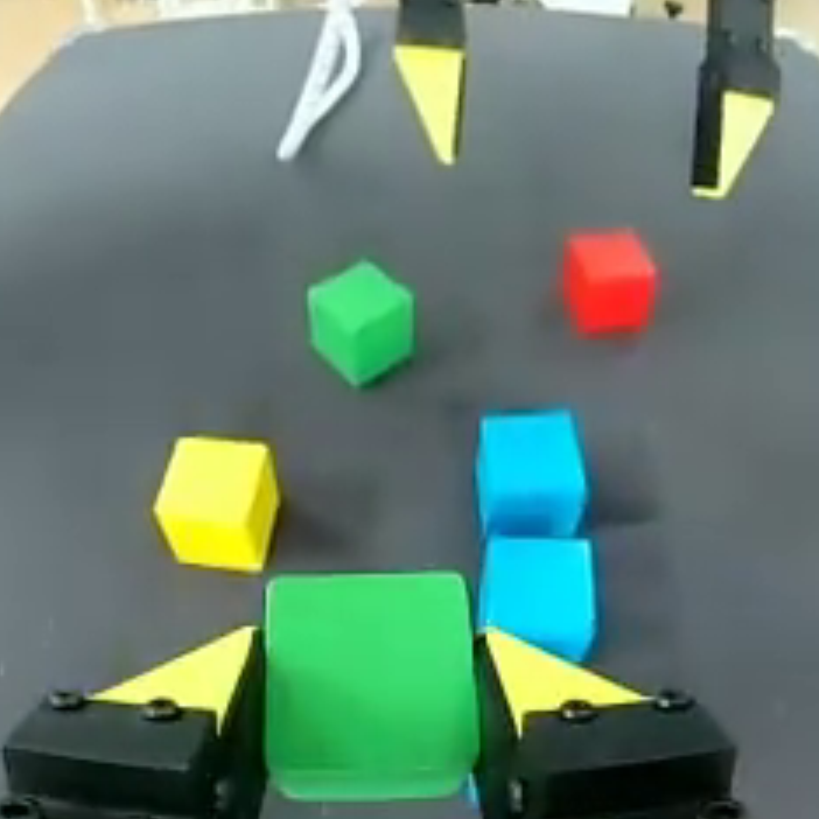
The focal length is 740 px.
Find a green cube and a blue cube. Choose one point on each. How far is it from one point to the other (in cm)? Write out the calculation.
Green cube: at (362, 309), depth ≈ 27.4 cm
Blue cube: at (526, 449), depth ≈ 22.8 cm
Difference in the image plane ≈ 7.1 cm
Depth difference = 27.4 - 22.8 = 4.6 cm
Distance = √(difference in the image plane² + depth difference²) = √(7.1² + 4.6²) = 8.5 cm
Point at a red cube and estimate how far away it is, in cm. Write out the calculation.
Location: (603, 264)
Opposite edges: (610, 232), (610, 330)
Size in the image = 330 - 232 = 98 px
Actual size ≈ 4.2 cm
Distance from the camera = focal length × actual size / size in the image = 740 × 4.2 / 98 = 31.7 cm
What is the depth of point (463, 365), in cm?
29.4
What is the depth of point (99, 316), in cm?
31.9
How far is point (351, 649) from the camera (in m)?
0.098
